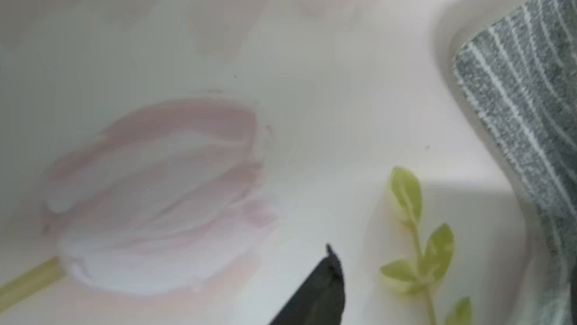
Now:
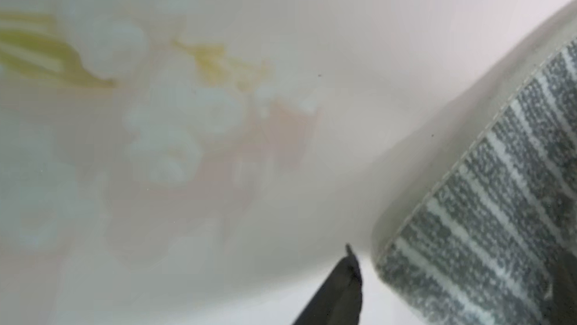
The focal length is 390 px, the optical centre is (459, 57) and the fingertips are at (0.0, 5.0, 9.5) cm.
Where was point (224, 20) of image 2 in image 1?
out of view
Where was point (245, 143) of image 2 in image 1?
out of view
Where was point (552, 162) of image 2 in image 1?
[551, 42]
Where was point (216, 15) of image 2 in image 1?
out of view
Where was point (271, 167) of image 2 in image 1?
out of view
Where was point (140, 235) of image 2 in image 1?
[311, 0]
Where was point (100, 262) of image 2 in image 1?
[286, 7]
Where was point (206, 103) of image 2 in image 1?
out of view
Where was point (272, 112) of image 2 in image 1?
out of view
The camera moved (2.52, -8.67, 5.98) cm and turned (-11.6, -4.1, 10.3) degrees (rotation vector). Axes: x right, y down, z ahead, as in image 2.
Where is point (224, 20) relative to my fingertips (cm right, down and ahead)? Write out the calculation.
In image 1: out of view, so can't triangulate
Estimated depth ≈ 10.2 cm
Right of the camera = (x - centre x) * depth / focal length = (224 - 459) * 10.2 / 390 = -6.1 cm
Down from the camera = (y - centre y) * depth / focal length = (20 - 57) * 10.2 / 390 = -1.0 cm
Offset = (right, down, depth) - fingertips = (-6.1, -1.0, 10.2) - (0.0, 5.0, 9.5) = (-6.1, -6.0, 0.7) cm
Would the fingertips close on that exact spot? no
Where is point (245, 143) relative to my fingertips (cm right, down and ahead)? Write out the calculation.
In image 1: out of view, so can't triangulate
Estimated depth ≈ 10.4 cm
Right of the camera = (x - centre x) * depth / focal length = (245 - 459) * 10.4 / 390 = -5.7 cm
Down from the camera = (y - centre y) * depth / focal length = (143 - 57) * 10.4 / 390 = 2.3 cm
Offset = (right, down, depth) - fingertips = (-5.7, 2.3, 10.4) - (0.0, 5.0, 9.5) = (-5.7, -2.7, 0.9) cm
Would the fingertips close on that exact spot? no
